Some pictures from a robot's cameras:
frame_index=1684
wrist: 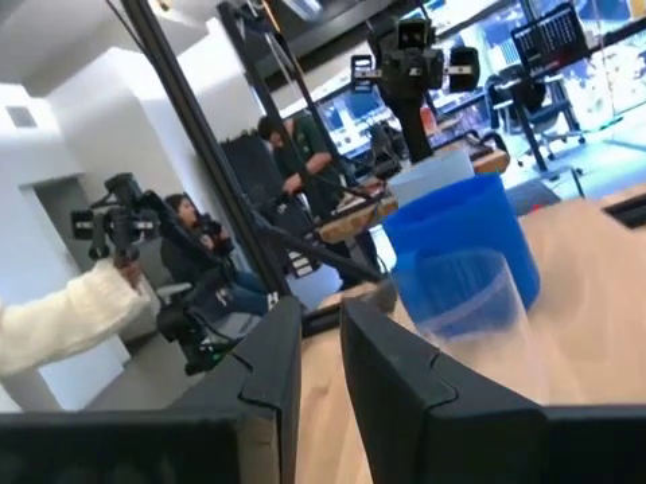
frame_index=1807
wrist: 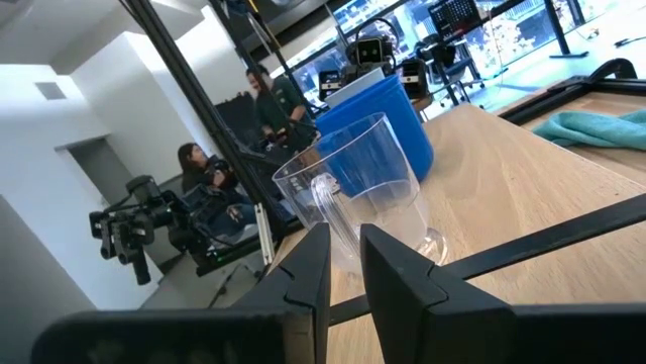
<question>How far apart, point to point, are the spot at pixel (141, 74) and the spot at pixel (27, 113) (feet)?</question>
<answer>approximately 3.9 feet</answer>
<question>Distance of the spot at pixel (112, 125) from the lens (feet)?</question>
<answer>approximately 13.0 feet</answer>
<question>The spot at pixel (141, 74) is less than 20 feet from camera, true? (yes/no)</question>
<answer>yes</answer>
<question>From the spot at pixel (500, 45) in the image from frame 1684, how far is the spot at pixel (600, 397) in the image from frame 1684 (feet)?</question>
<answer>approximately 15.2 feet</answer>
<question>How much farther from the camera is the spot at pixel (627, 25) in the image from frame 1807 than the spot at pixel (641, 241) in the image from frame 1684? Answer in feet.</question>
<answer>10.6 feet</answer>
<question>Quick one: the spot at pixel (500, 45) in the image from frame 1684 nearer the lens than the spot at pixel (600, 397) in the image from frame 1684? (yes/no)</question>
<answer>no</answer>
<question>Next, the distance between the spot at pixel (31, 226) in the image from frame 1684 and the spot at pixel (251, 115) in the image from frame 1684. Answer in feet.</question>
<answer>approximately 7.5 feet</answer>
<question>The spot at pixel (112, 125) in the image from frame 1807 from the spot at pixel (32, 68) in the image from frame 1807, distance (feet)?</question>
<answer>approximately 3.2 feet</answer>
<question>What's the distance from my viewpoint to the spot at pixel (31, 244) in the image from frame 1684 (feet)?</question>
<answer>approximately 11.7 feet</answer>
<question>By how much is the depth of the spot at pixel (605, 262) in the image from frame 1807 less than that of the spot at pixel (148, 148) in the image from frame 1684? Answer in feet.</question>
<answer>12.5 feet</answer>
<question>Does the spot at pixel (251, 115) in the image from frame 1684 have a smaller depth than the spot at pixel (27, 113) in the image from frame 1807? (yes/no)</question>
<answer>no</answer>
